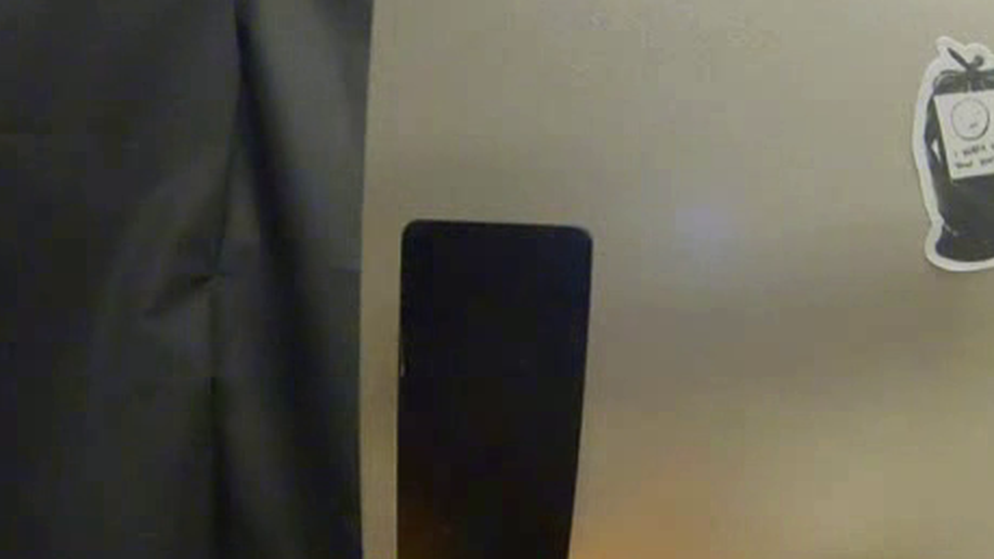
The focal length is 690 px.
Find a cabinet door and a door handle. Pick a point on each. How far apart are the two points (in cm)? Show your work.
Cabinet door: at (815, 126), depth ≈ 12.9 cm
Door handle: at (492, 495), depth ≈ 11.0 cm
Difference in the image plane ≈ 10.2 cm
Depth difference = 12.9 − 11.0 = 1.9 cm
Distance = √(difference in the image plane² + depth difference²) = √(10.2² + 1.9²) = 10.4 cm
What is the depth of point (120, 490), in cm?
68.4
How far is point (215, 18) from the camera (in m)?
0.948
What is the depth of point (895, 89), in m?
0.123
